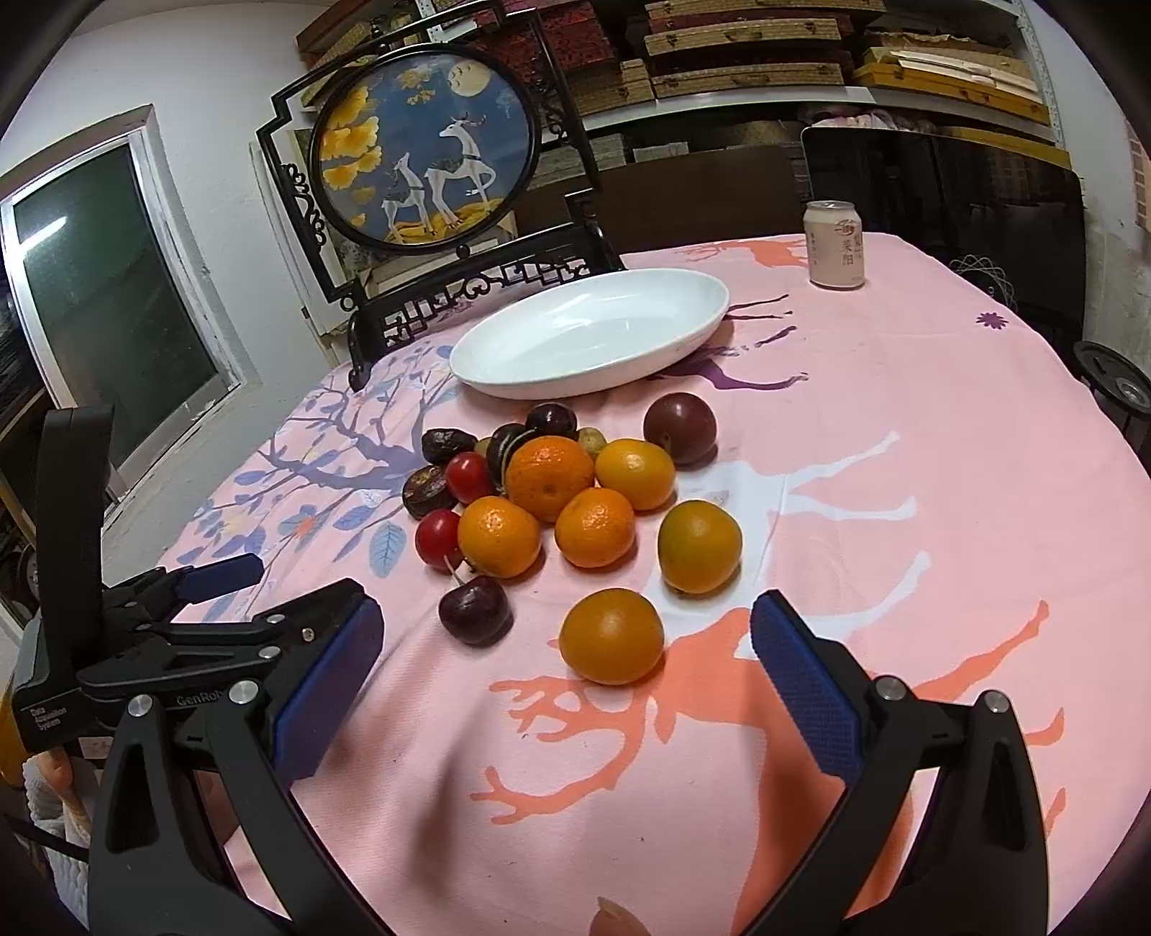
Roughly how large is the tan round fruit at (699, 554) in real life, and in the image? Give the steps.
True size: about 3.7 cm
Edges: (699, 500), (699, 594)
Size in pixels = 594 - 500 = 94 px
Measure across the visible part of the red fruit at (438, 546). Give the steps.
True size: about 3.1 cm
Edges: (435, 510), (440, 570)
Size in pixels = sqrt((440 - 435)^2 + (570 - 510)^2) = 60 px
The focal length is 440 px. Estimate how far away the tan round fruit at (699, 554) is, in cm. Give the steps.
Depth = focal length * true size / size in pixels = 440 * 3.7 / 94 = 17.3 cm
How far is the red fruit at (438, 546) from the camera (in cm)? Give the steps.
Depth = focal length * true size / size in pixels = 440 * 3.1 / 60 = 22.7 cm
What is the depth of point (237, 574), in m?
0.20
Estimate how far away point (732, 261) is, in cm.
50.8
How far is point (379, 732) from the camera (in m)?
0.16
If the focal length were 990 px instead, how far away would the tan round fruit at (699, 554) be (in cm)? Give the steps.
Depth = focal length * true size / size in pixels = 990 * 3.7 / 94 = 39.0 cm
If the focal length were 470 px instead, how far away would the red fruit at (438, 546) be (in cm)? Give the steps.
Depth = focal length * true size / size in pixels = 470 * 3.1 / 60 = 24.3 cm
